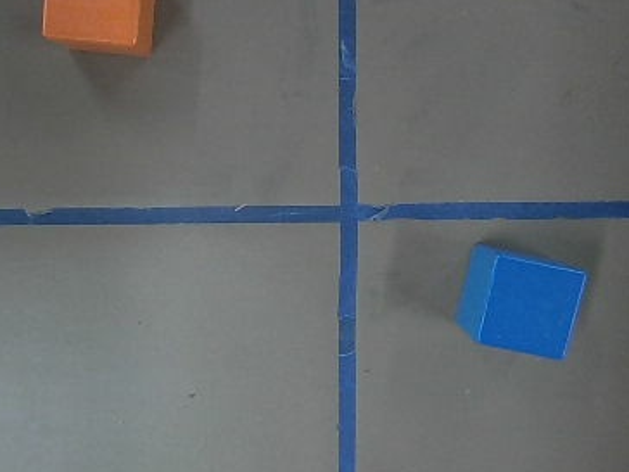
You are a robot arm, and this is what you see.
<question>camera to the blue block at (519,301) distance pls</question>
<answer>Around 0.421m.</answer>
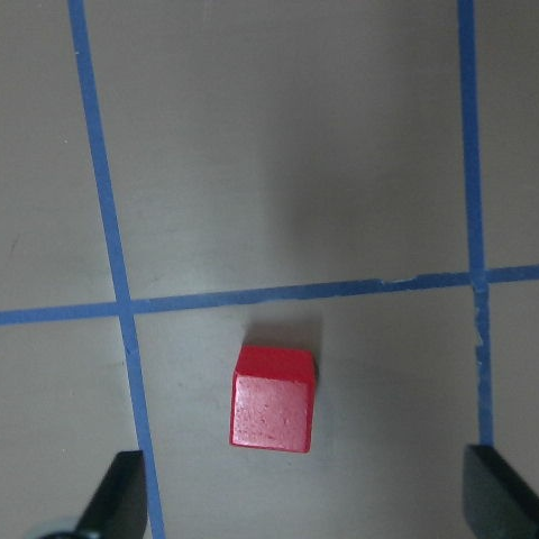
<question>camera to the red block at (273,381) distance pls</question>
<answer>Around 0.305m.</answer>
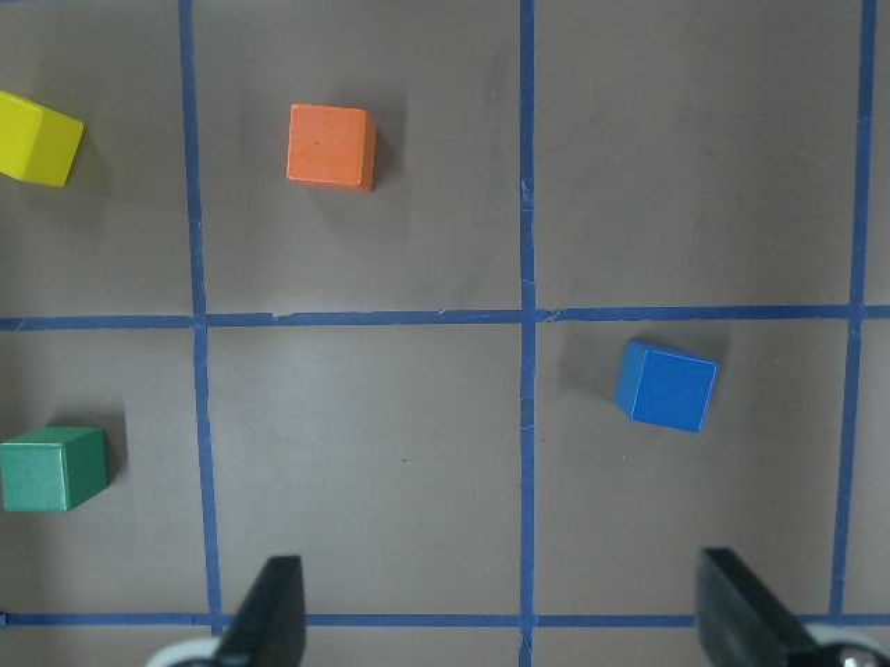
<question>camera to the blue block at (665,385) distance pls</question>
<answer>Around 0.427m.</answer>
